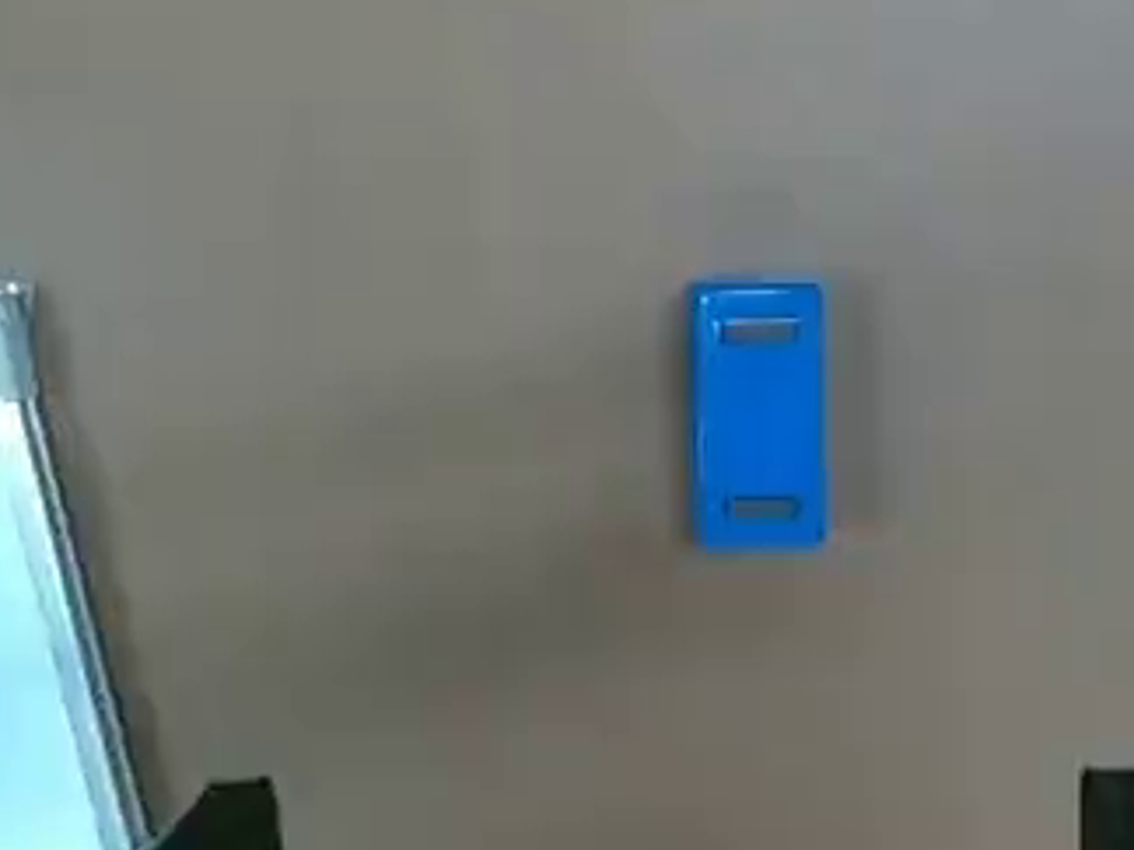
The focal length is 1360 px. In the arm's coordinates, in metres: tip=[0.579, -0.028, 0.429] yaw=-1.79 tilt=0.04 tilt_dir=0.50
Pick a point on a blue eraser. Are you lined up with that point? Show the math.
Blue eraser: pixel (757, 327)
Where the gripper would land: (776, 361)
Gap right in the image ~ -0.007 m
Gap up in the image ~ 0.014 m
Image right, in the arm's axes = (cos(yaw), sin(yaw)) = (cos(-1.79), sin(-1.79)) = (-0.217, -0.976)
Image up, in the arm's axes = (-sin(yaw), cos(yaw)) = (0.976, -0.217)
Move = gap right * image right + gap up * image up = -0.007 * (-0.217, -0.976) + 0.014 * (0.976, -0.217) = (0.015, 0.004) m
Goal = tip + move = (0.579, -0.028) + (0.015, 0.004) = (0.594, -0.024) m
Length of the move = sqrt(0.015**2 + 0.004**2) = 0.016 m
Lined up (within 0.02 m)? 0.016 < 0.02, so yes
